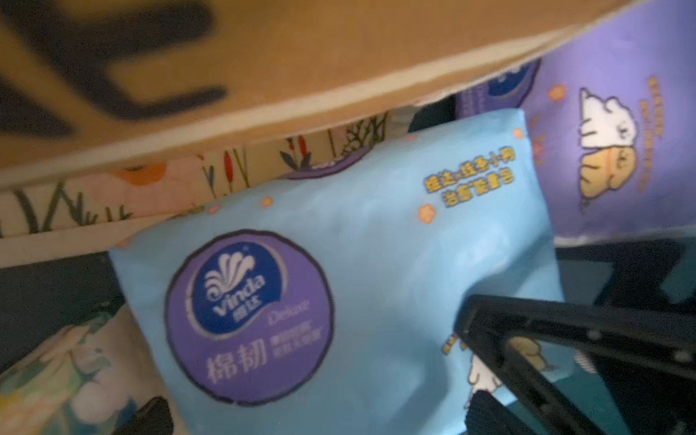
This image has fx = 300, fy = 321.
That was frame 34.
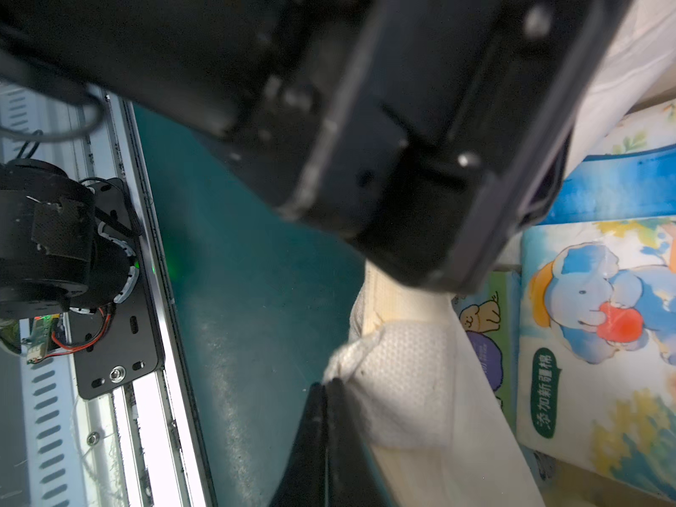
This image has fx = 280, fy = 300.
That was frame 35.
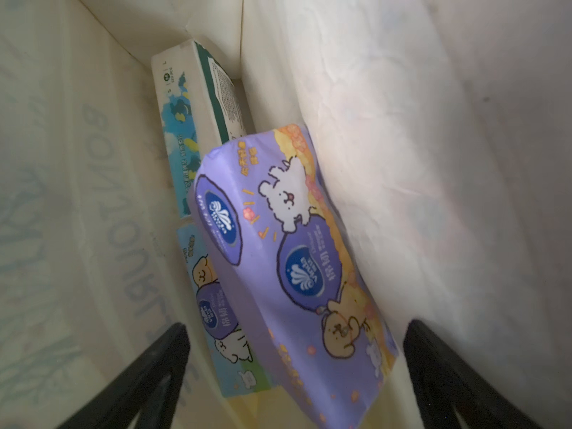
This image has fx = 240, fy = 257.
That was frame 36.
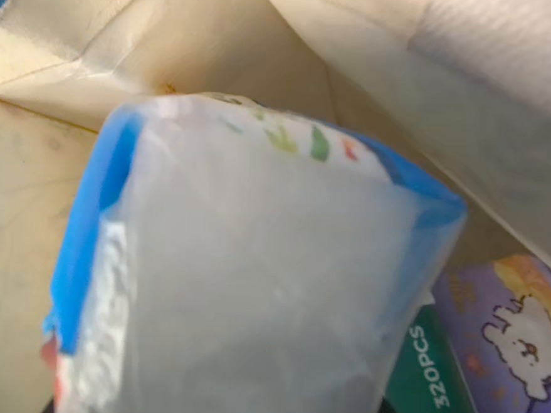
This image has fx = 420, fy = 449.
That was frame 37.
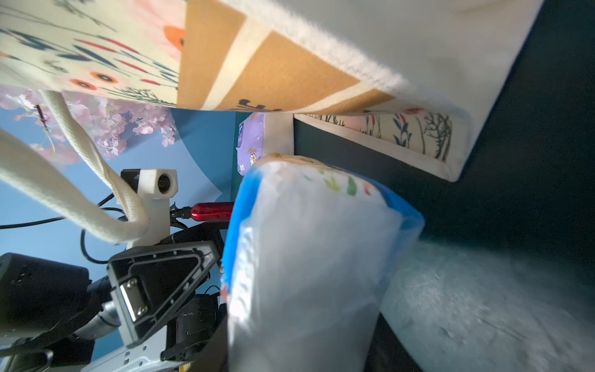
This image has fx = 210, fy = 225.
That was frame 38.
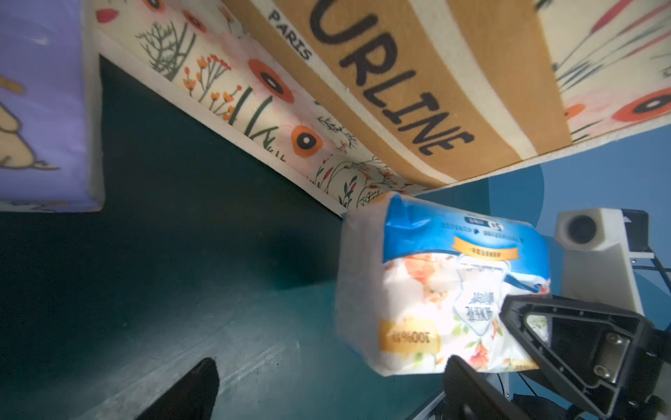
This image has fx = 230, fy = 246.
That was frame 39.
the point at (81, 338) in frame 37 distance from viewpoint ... 0.07 m
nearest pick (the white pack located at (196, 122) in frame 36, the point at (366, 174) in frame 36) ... The point at (366, 174) in frame 36
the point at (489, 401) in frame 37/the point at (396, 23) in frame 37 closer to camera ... The point at (396, 23) in frame 37
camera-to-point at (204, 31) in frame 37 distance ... 0.12 m
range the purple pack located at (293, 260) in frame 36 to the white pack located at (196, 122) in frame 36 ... 0.13 m
